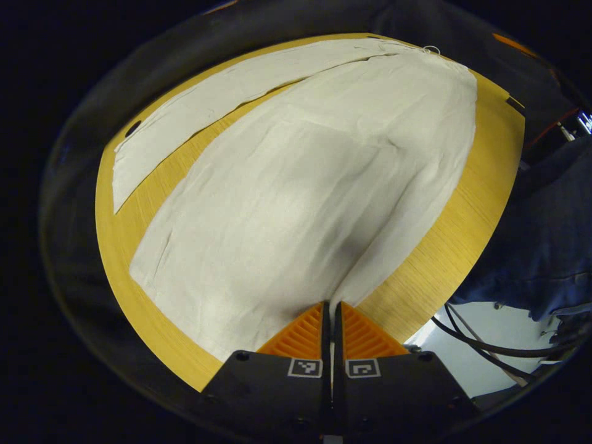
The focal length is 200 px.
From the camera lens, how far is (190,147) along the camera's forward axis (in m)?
0.22

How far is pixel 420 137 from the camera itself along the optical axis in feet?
0.51

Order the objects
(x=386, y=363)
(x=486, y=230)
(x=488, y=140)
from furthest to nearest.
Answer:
1. (x=488, y=140)
2. (x=486, y=230)
3. (x=386, y=363)

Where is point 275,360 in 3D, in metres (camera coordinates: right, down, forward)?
(-0.013, 0.068, 0.067)

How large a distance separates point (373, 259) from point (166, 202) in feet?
0.74

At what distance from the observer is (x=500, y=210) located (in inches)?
4.61

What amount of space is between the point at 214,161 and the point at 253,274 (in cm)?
14.2

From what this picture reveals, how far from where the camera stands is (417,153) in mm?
151

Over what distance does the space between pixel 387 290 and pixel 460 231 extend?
8.8 centimetres

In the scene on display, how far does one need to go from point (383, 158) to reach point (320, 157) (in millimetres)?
59

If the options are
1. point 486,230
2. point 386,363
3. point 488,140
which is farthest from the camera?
point 488,140

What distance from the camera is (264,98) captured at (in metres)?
0.23

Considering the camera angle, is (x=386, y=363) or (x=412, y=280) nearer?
(x=386, y=363)

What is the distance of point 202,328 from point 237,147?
21.0cm

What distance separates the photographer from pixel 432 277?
12.3 centimetres

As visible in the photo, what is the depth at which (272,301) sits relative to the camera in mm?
145

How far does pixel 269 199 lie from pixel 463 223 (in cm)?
17.5

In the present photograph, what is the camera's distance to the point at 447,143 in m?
0.15

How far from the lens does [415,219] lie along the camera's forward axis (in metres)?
0.14

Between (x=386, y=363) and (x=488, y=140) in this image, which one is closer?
(x=386, y=363)

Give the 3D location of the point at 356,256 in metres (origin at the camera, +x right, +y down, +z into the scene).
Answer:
(0.045, 0.030, 0.144)

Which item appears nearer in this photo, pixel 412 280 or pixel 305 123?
pixel 412 280

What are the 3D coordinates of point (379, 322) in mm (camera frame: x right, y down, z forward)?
(61, 89, 125)
